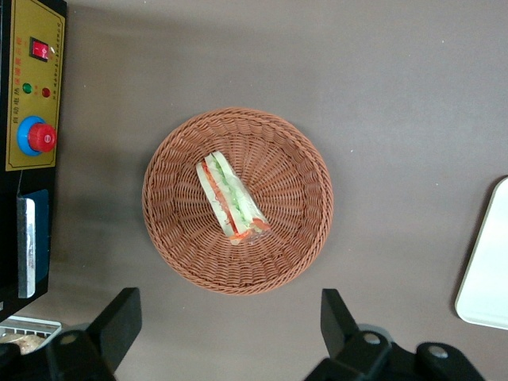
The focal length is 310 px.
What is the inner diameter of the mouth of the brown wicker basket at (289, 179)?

27.5 cm

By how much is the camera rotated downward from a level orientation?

79 degrees

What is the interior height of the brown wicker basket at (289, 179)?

4.6 cm

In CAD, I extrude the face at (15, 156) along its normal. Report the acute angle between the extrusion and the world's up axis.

85 degrees

